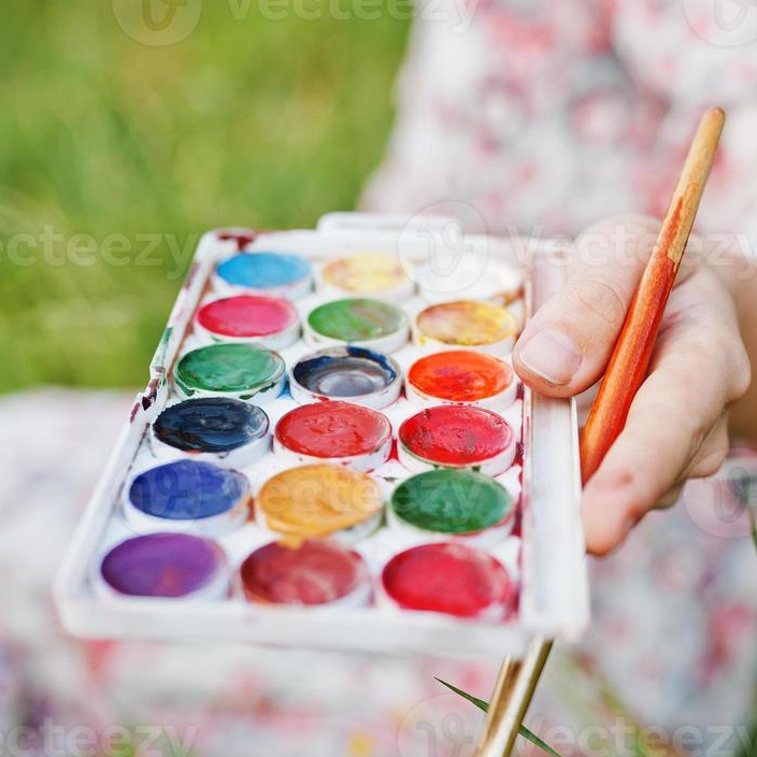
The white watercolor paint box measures 9.5 centimeters across.
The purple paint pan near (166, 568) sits 27.8 centimeters from the camera.
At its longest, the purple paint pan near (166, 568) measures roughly 2.5 centimeters.
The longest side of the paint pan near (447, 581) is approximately 2.7 centimeters.
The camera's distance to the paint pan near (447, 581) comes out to 28.4 centimeters.
